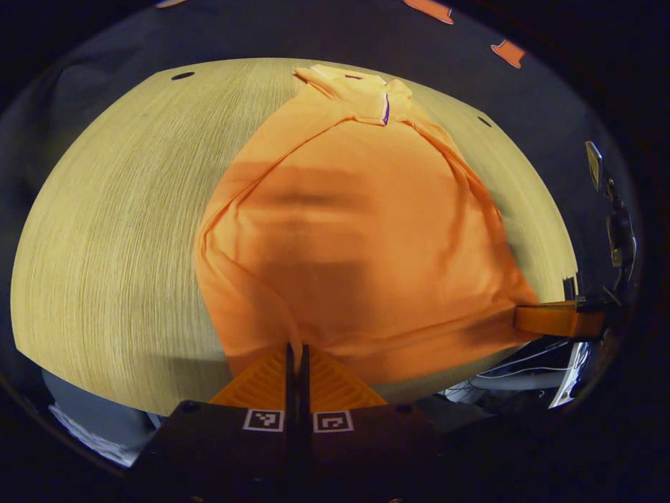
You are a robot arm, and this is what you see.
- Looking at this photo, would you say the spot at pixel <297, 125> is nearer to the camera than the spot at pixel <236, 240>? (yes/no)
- No
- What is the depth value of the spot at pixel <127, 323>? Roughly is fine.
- Its depth is about 0.11 m.
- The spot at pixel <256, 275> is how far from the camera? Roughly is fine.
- It's 0.15 m away.
